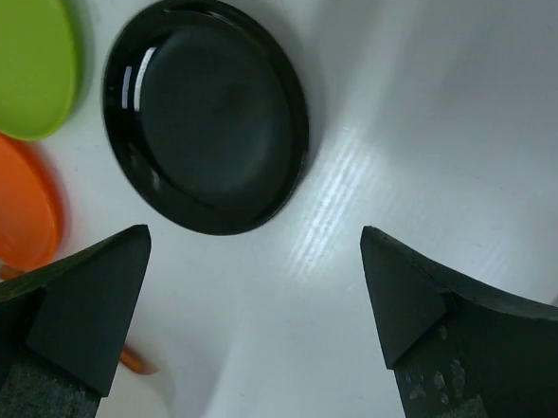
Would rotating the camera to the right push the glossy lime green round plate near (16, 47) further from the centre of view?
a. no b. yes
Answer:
b. yes
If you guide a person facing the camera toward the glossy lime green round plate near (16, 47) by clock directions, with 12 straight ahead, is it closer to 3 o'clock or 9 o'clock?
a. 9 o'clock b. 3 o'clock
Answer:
b. 3 o'clock
